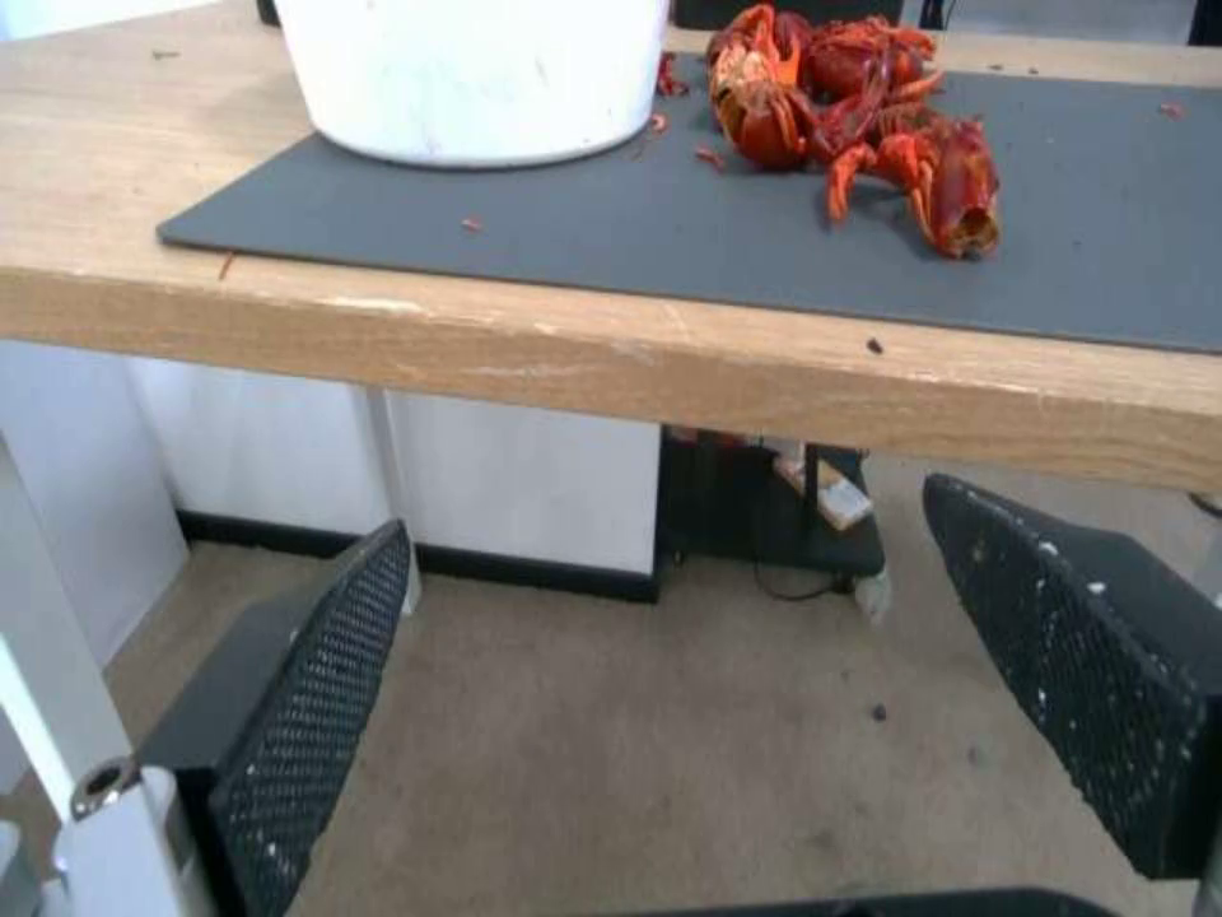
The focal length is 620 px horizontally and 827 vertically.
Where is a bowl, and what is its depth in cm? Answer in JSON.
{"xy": [472, 74], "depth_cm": 25.9}
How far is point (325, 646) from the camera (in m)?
0.089
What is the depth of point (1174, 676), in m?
0.069
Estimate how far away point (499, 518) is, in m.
1.151
